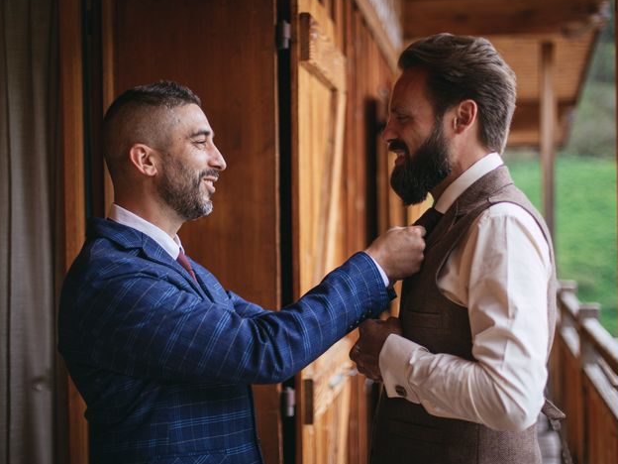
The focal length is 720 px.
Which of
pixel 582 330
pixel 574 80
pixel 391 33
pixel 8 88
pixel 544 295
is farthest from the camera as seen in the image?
pixel 574 80

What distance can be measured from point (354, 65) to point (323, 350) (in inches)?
96.6

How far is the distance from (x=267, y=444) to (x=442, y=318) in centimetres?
110

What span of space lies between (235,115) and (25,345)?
102 centimetres

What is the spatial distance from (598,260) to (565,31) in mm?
16837

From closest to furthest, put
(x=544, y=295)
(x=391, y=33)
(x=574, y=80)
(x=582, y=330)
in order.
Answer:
(x=544, y=295) < (x=582, y=330) < (x=391, y=33) < (x=574, y=80)

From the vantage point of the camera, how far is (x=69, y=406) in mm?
2318

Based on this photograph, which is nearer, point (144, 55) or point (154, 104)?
point (154, 104)

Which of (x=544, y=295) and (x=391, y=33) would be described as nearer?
(x=544, y=295)

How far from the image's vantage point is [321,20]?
8.97 feet

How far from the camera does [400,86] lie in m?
1.82

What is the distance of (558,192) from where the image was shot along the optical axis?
69.9 feet

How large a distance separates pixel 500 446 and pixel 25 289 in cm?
155

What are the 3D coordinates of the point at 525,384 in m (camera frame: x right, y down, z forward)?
(0.43, 0.30, 1.42)

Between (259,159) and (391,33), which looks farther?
(391,33)

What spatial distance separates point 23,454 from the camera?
2.28m

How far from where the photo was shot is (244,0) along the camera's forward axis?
7.92 ft

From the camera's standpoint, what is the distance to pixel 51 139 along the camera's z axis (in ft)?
7.79

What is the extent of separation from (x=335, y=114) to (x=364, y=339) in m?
1.53

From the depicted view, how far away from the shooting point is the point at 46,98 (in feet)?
7.73

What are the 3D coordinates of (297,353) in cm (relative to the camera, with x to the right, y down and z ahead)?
(-3, 28, 165)

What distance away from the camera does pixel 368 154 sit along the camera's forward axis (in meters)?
4.32

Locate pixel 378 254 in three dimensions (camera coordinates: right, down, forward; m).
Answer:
(0.17, 0.05, 1.71)
